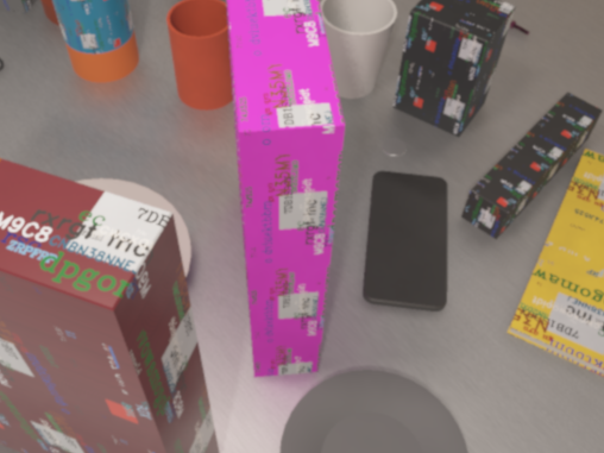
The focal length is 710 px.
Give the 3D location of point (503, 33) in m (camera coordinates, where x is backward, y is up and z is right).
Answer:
(-0.692, 0.186, 0.194)

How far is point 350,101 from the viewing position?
77.6 centimetres

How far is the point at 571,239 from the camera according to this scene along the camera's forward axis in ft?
2.156

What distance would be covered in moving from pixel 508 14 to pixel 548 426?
373 millimetres

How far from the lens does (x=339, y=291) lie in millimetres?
628

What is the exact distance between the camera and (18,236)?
0.280 metres

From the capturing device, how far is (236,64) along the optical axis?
37.9 cm

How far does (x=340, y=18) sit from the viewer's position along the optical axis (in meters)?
0.762

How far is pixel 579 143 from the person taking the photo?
2.371 feet

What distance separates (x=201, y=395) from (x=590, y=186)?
461 mm

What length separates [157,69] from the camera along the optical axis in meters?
0.799

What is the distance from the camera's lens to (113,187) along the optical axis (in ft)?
2.199

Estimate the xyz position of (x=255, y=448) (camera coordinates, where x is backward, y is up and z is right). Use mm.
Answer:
(-540, -171, -36)

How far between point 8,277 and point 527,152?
53.0 centimetres

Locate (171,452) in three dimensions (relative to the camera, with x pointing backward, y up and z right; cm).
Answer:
(-39.5, -12.8, -7.4)
